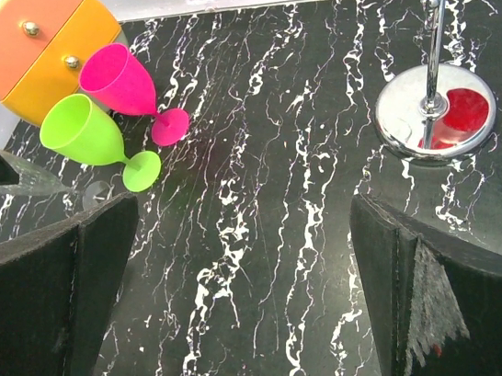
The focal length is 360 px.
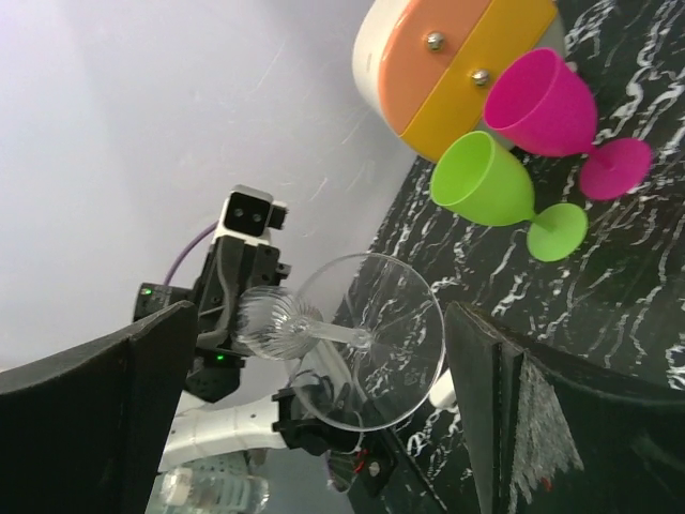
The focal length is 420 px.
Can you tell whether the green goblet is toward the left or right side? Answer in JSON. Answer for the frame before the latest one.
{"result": "left"}
